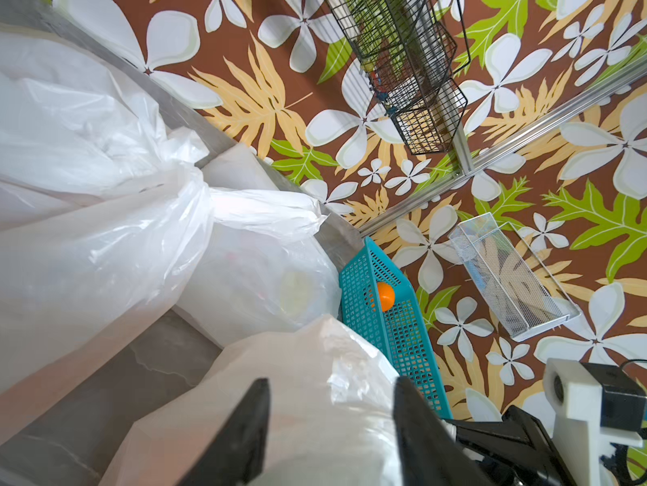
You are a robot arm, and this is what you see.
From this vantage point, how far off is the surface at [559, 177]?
approx. 70 centimetres
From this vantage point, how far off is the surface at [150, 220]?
approx. 14 centimetres
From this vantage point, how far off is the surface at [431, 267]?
approx. 82 centimetres
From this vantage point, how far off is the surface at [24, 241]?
approx. 11 centimetres
